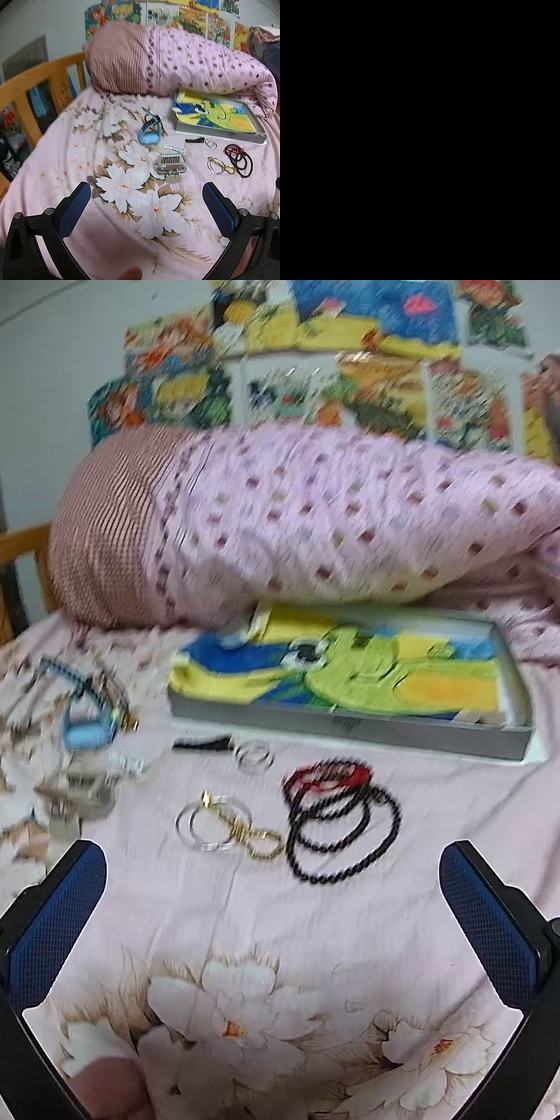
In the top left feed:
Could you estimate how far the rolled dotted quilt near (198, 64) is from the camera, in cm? 41.6 centimetres
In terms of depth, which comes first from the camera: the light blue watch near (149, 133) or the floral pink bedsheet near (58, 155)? the floral pink bedsheet
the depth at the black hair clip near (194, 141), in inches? 13.5 inches
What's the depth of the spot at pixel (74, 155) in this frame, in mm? 297 millimetres
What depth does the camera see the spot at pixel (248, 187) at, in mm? 217 millimetres
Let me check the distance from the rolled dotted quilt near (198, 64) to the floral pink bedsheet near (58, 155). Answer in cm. 55.3 centimetres
